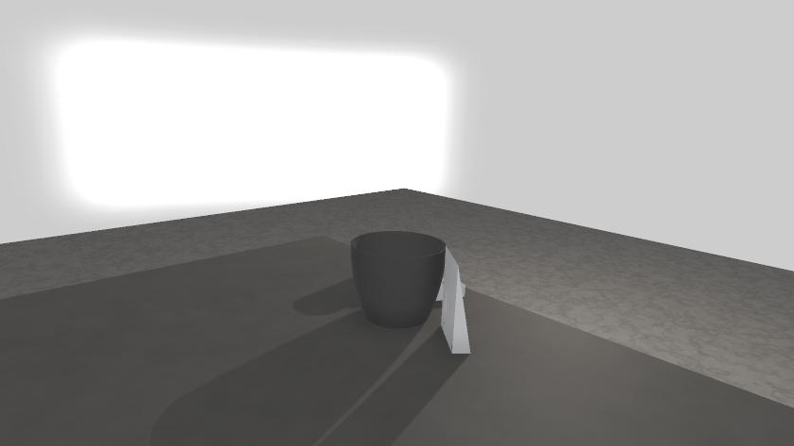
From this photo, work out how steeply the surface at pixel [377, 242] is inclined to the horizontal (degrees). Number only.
87

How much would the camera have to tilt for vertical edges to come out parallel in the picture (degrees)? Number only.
14

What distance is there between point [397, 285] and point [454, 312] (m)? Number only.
0.101

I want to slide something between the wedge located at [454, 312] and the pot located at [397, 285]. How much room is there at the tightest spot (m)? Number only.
0.005

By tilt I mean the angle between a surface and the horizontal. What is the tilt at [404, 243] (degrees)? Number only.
87

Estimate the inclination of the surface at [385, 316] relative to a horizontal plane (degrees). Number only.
72

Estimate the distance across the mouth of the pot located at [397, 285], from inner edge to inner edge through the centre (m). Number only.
0.155

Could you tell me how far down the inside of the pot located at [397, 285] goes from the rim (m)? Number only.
0.125

